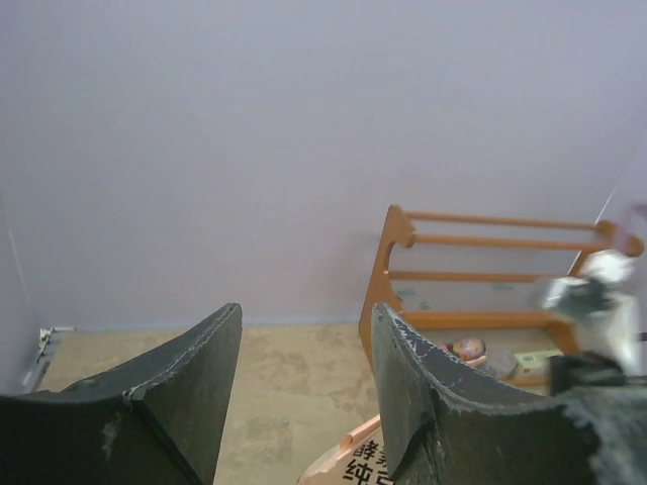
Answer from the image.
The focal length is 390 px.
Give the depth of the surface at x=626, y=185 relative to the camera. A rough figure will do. Estimated at 85 cm.
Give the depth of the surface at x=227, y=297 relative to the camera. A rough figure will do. Estimated at 79 cm.
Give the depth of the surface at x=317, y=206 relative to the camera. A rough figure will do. Estimated at 73 cm.
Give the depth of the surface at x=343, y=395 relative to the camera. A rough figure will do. Estimated at 71 cm.
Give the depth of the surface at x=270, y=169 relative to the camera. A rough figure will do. Estimated at 68 cm.
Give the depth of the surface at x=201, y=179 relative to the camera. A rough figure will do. Estimated at 66 cm.
